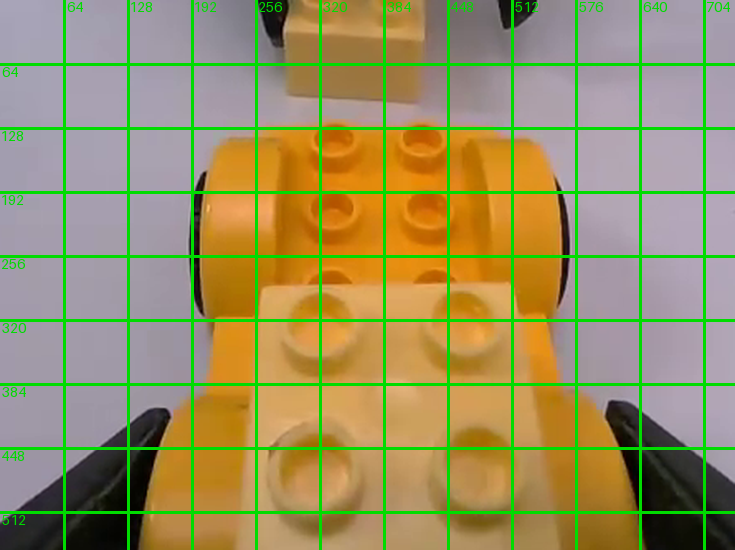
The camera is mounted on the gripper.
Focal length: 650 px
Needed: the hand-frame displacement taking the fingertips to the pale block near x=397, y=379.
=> Right: 0.001 meters, then up: 0.024 meters, then back: 0.013 meters
